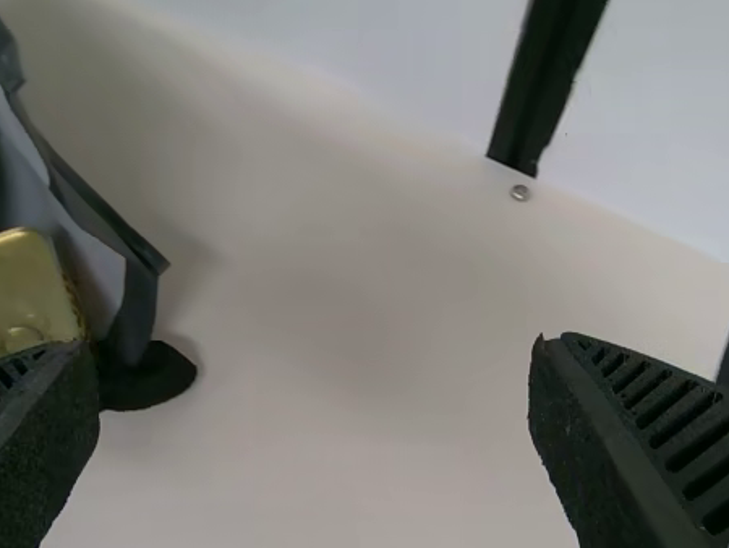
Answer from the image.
Between point <242, 149> and point <191, 535>, the one that lies farther from the camera is point <242, 149>.
Between point <554, 328> and point <470, 172>, the one that lies farther from the camera is point <470, 172>.
The real-world distance between point <191, 535> and point <436, 34> is approximately 13.1 in.
